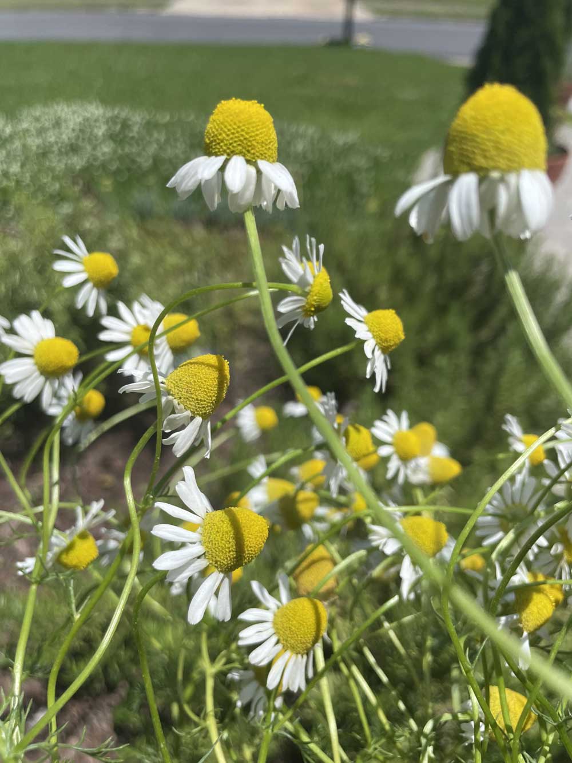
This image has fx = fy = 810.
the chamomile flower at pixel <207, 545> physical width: 0.8 in
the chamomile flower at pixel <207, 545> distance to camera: 4.0 in
